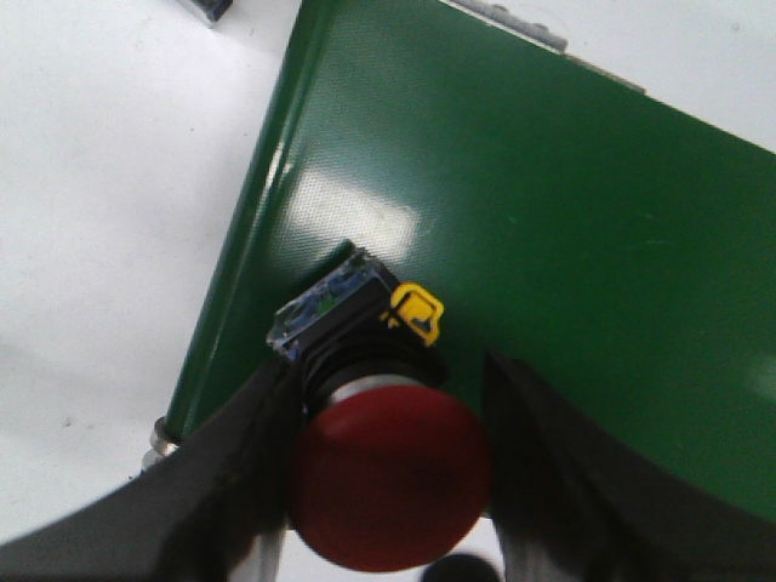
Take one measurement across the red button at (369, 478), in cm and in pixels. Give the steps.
Physical size ≈ 3.8 cm
Edge pixels: (290, 478), (491, 478)
Size in the image = 491 - 290 = 201 px
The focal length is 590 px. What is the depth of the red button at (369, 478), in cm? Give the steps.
Distance = focal length * physical size / size in the image = 590 * 3.8 / 201 = 11.2 cm
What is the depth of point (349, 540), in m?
0.108
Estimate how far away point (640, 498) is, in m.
0.071
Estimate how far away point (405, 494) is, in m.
0.109
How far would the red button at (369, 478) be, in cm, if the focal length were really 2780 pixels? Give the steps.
Distance = focal length * physical size / size in the image = 2780 * 3.8 / 201 = 52.6 cm
